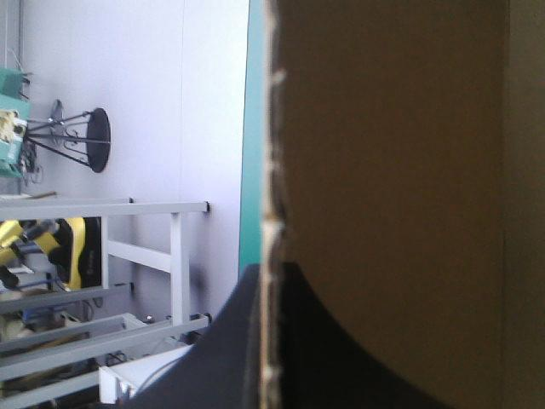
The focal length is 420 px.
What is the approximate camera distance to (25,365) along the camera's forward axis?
1613 millimetres

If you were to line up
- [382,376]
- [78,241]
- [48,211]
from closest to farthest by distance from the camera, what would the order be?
[382,376], [48,211], [78,241]

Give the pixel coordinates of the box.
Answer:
(392, 170)

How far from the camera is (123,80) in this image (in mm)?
2689

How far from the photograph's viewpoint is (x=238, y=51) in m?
1.814

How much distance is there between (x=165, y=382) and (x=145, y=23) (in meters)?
2.675

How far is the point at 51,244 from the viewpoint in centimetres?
327.1

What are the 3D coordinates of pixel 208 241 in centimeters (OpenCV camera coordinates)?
(-29.0, 27.7, 200.6)

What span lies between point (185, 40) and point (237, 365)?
7.328 feet

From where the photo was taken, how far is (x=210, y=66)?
196.4cm

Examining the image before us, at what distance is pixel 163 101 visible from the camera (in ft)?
7.569

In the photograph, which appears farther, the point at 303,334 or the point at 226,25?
the point at 226,25

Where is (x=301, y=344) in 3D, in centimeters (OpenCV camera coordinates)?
(0.6, 2.9, 7.7)

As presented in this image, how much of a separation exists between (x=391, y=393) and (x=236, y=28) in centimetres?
190.6

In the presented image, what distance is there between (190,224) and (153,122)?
0.671 meters

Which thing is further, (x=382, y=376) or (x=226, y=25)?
(x=226, y=25)

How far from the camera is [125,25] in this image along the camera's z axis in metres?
2.662

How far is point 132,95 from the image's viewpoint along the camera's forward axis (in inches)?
102.16
